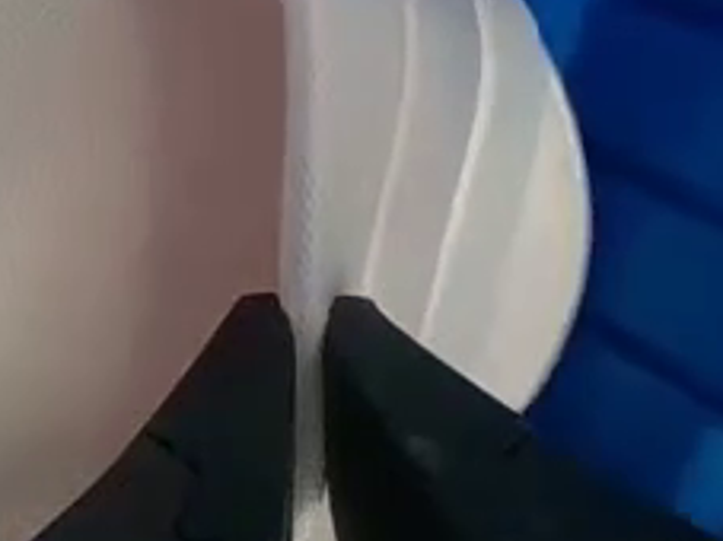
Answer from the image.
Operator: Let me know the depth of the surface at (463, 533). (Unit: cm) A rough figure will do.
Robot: 7
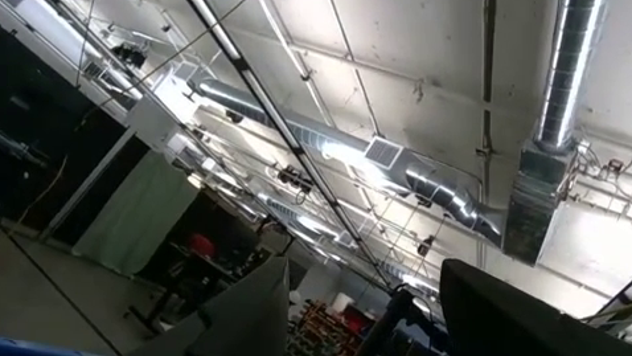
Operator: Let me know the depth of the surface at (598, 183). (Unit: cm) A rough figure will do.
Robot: 291
